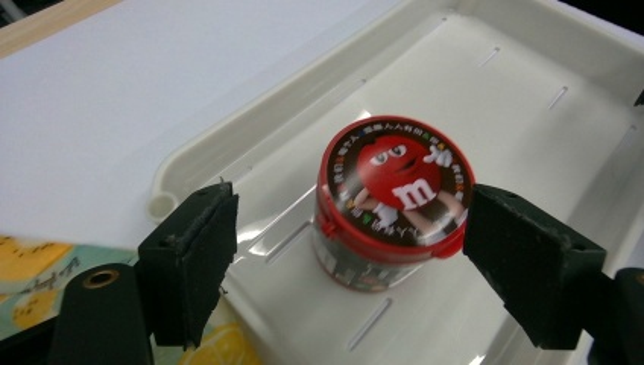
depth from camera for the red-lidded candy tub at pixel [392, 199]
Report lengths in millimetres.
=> 126 mm
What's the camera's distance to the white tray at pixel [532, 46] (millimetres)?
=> 285 mm
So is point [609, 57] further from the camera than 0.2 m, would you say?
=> Yes
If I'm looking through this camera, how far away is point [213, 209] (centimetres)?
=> 8.2 cm
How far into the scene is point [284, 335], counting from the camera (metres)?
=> 0.173 m
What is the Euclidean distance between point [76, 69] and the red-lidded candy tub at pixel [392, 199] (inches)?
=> 10.8 in
